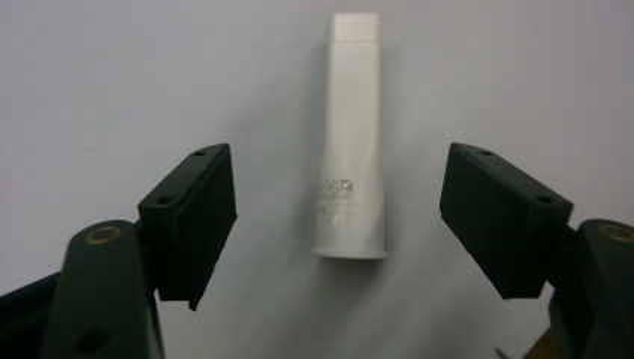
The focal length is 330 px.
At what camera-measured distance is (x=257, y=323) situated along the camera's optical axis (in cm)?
12.5

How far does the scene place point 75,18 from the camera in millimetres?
152

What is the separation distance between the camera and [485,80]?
0.133m

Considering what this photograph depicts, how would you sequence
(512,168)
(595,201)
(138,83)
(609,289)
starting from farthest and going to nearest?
(138,83)
(595,201)
(512,168)
(609,289)

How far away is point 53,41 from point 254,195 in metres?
0.123

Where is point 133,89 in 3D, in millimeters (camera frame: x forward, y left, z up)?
(144, 82, 41)

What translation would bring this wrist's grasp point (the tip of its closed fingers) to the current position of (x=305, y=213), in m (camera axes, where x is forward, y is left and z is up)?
(0.019, 0.014, -0.011)

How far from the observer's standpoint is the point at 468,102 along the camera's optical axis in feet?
0.434

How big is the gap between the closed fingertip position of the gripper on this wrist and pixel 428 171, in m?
0.039

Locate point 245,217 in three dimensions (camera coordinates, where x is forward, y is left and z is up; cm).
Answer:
(13.2, 2.9, -1.5)

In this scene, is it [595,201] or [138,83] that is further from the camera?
[138,83]

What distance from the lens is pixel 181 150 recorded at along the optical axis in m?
0.138

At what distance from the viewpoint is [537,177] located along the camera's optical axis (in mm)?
126

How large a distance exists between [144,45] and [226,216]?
10.1 cm

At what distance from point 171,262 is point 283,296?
0.211 ft

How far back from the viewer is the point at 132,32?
14.9 centimetres

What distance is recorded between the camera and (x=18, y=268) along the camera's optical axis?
0.135 meters

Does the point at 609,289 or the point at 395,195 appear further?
the point at 395,195

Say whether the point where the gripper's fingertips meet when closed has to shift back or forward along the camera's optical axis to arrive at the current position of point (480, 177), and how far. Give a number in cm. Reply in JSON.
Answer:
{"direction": "back", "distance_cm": 2.9}

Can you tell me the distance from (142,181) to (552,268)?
0.144 metres

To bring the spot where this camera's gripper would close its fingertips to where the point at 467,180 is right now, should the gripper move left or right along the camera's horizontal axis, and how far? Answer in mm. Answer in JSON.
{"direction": "right", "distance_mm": 31}

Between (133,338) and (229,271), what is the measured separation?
0.277ft

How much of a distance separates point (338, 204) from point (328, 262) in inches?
1.25

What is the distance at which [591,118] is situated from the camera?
0.127m

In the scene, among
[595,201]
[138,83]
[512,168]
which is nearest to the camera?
[512,168]

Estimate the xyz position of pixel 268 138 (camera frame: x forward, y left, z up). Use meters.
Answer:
(0.136, 0.020, 0.017)
